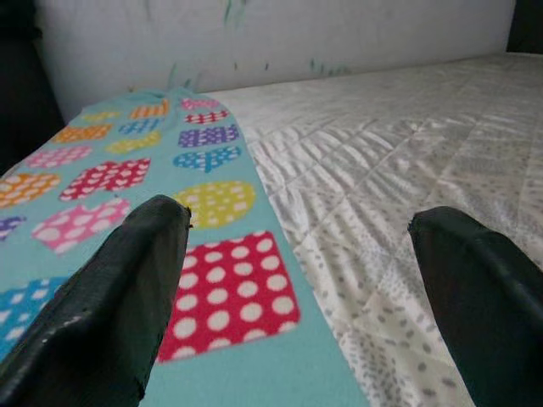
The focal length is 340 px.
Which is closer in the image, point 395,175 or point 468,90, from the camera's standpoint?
point 395,175

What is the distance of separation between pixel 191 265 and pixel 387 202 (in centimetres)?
25.5

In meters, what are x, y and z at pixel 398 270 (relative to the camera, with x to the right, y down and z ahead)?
(0.119, 0.067, 0.328)

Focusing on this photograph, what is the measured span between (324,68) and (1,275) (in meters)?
1.25

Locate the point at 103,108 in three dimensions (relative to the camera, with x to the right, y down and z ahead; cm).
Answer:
(-54.4, -29.5, 110.4)

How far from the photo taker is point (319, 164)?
1.900 ft

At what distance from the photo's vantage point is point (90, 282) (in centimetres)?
6.0

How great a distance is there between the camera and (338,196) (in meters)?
0.47

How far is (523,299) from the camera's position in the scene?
0.201ft

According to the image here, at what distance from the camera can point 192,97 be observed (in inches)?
43.47

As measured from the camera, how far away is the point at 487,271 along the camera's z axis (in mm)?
69

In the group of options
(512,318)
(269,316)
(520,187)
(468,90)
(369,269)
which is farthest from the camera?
(468,90)

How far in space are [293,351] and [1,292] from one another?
311 mm

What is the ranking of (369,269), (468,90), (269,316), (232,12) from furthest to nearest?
1. (232,12)
2. (468,90)
3. (369,269)
4. (269,316)

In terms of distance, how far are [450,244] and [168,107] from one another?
3.462ft

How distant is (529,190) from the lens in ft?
1.41

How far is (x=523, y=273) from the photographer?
0.214 feet

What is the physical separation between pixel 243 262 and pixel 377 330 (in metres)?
0.15

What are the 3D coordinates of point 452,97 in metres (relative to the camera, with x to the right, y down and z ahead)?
(0.447, -0.254, 0.859)

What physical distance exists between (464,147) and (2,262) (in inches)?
26.62

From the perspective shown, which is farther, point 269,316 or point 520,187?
point 520,187

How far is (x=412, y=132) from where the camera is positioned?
26.08 inches

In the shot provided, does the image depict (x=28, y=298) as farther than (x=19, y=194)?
No
